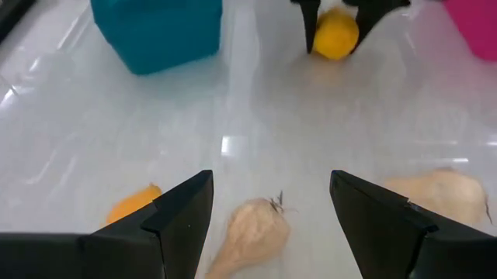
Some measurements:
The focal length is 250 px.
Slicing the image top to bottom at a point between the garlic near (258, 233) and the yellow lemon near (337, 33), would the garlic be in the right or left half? left
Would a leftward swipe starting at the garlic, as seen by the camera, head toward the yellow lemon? no
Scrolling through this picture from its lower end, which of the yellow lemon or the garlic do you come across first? the garlic
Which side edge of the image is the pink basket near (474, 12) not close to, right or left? left
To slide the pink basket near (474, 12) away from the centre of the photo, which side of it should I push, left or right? left
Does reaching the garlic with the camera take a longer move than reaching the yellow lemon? no
